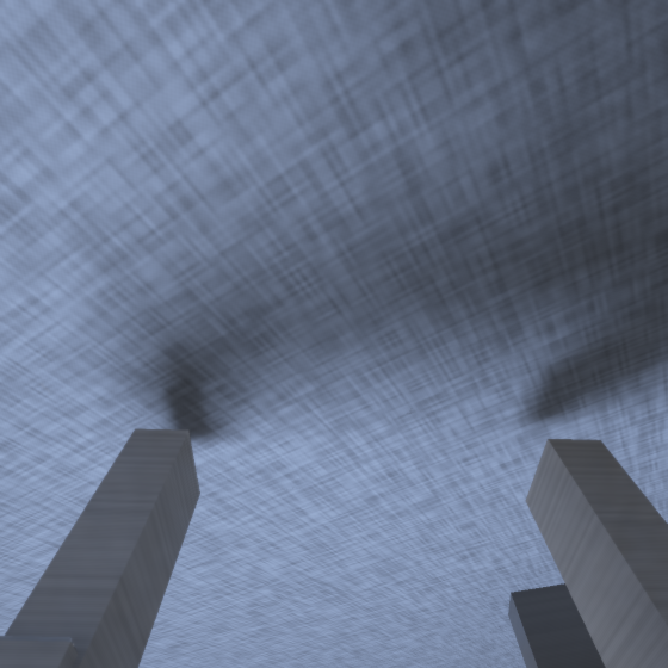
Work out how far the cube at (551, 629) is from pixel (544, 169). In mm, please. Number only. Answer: 238
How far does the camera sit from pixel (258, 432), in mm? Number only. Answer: 126
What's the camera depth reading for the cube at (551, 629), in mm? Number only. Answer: 214
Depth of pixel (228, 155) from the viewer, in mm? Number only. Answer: 75
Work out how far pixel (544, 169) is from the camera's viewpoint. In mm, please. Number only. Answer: 81
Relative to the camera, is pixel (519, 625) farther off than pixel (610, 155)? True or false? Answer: true
